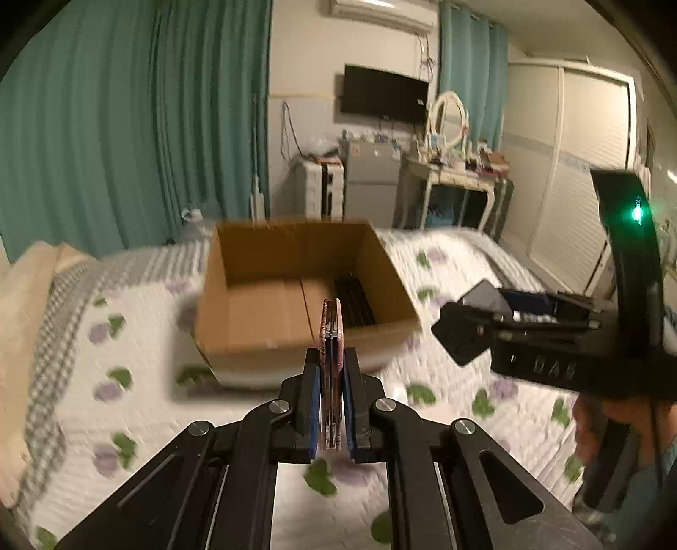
The distance from the camera to the thin pink case at 330,339 is 9.3 cm.
The distance from the camera to pixel 249,191 is 184.7 cm.
The distance from the camera to pixel 412,126 is 173.7 cm.
The distance from the camera to pixel 505,236 is 203.2 cm.
The distance from the camera to pixel 489,420 is 23.6 cm.
The distance from the camera to pixel 359,329 is 34.4 cm.
Straight-line distance, pixel 178,295 to the thin pink case at 330,339: 35.4 cm.
